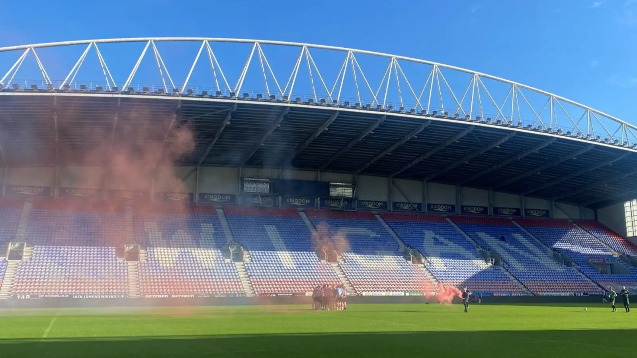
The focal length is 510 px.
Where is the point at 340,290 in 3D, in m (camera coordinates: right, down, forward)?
(1.18, 5.98, 27.23)

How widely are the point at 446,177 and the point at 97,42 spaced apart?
3332cm

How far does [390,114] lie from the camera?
34719 mm

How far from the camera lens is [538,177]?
162ft

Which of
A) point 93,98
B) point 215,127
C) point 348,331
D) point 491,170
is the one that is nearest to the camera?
point 348,331

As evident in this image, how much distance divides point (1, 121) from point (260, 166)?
20442 millimetres

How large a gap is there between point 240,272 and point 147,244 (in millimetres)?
7276

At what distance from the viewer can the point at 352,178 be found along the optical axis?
49.6 m

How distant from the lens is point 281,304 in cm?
3303

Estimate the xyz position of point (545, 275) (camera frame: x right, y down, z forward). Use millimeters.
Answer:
(19839, 8413, 44625)

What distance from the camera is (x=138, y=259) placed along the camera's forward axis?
3619cm

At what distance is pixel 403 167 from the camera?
1848 inches

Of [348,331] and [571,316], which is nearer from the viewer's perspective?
[348,331]

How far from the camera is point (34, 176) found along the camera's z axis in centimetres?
4109

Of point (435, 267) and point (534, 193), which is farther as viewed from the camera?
point (534, 193)

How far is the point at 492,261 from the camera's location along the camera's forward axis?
4578 cm

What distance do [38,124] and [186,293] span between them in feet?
48.7

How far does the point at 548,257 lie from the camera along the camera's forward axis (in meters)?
48.8

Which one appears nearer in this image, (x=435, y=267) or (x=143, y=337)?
(x=143, y=337)

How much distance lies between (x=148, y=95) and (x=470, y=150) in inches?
1008

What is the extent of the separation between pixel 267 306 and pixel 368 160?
748 inches

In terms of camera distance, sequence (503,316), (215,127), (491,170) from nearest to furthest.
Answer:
(503,316)
(215,127)
(491,170)

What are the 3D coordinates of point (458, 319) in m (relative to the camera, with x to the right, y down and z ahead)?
(5.43, 5.46, 19.78)
